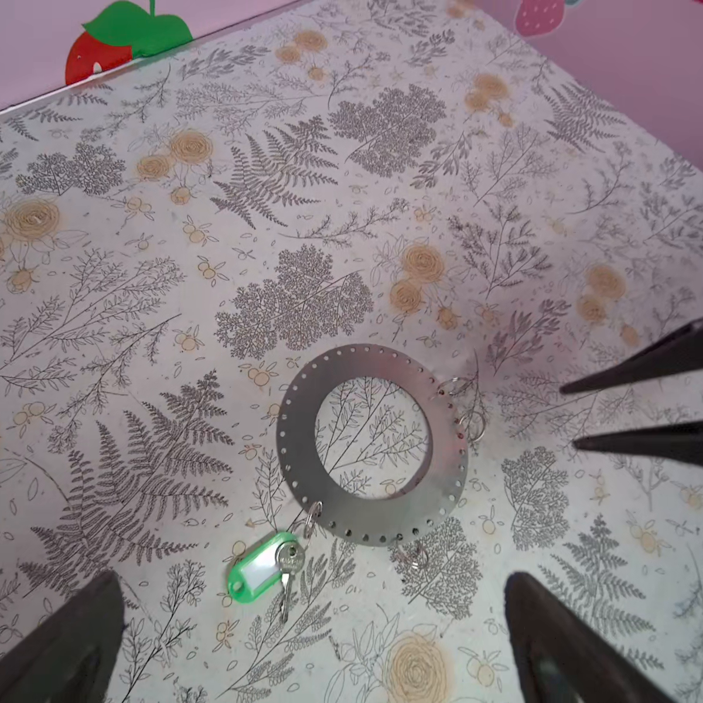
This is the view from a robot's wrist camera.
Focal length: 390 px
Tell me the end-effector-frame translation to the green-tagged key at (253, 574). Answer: 3.7 cm to the left, 12.5 cm down and 10.2 cm forward.
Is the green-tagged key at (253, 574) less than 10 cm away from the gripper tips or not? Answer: No.
